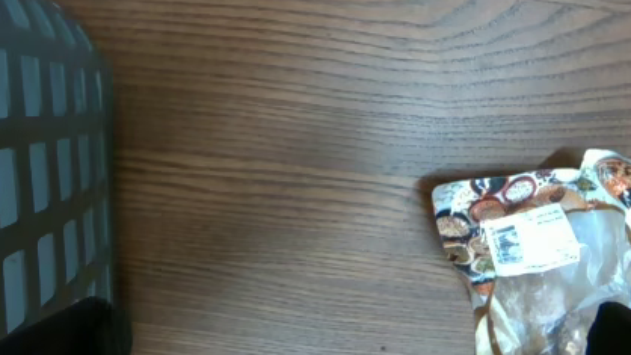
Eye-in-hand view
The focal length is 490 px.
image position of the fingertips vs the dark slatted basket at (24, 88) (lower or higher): Lower.
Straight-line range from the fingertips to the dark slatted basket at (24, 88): 16.9 centimetres.
